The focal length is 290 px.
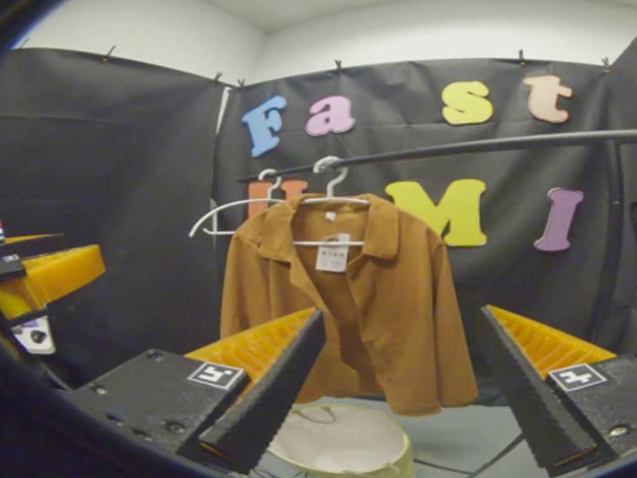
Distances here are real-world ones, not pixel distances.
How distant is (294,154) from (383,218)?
813 millimetres

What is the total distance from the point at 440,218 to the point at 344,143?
0.496m

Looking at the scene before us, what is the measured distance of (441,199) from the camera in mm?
942

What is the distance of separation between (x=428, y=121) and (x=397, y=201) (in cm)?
36.4

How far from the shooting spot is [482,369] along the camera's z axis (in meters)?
0.832

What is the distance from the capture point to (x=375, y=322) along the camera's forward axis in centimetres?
50.3

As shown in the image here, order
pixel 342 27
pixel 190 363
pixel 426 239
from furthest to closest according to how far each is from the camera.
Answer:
pixel 342 27 > pixel 426 239 > pixel 190 363

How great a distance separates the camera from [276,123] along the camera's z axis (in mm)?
1213

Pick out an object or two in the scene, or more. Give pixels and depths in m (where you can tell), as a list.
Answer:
- hamper (348, 448)
- brown shirt (361, 310)
- rail (497, 145): 0.242 m

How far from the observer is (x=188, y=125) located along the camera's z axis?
3.600ft

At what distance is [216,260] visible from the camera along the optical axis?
1.219m

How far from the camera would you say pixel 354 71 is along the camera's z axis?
102.5 cm

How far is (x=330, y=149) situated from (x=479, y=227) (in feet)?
2.177

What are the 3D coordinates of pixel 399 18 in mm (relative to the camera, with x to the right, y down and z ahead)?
(299, -1335, 1036)

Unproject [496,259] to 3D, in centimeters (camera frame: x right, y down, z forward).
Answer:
(59.8, 8.8, 85.0)

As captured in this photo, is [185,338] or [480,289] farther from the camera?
[185,338]

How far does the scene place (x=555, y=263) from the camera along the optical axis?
0.734m

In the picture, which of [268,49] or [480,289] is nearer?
[480,289]
